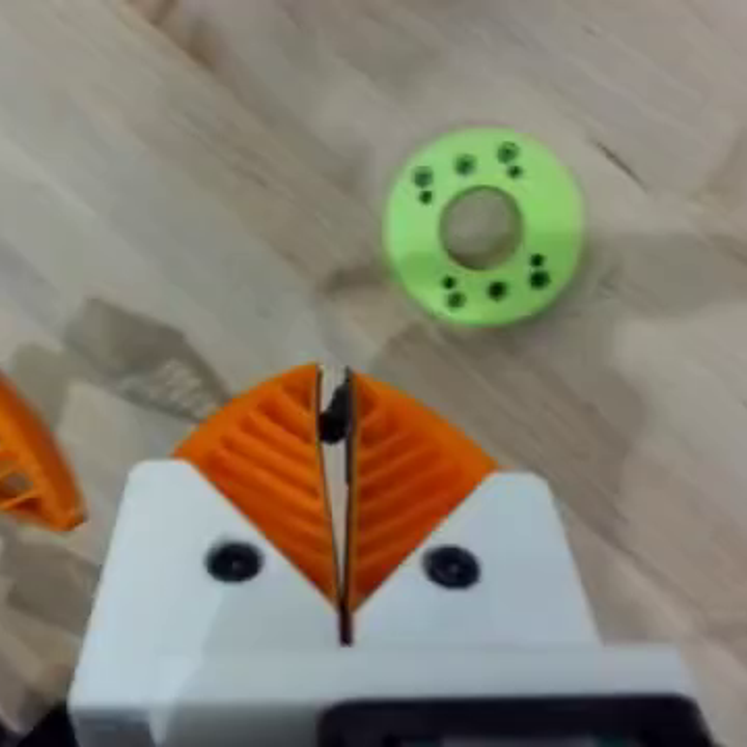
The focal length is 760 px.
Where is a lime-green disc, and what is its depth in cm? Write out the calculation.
Location: (474, 158)
Edge pixels: (384, 227), (582, 227)
Span in pixels = 582 - 384 = 198 px
Physical span ≈ 8.7 cm
Depth = focal length × physical span / span in pixels = 760 × 8.7 / 198 = 33.4 cm
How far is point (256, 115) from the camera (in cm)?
36.9
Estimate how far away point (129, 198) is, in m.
0.384
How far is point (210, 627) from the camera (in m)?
0.107
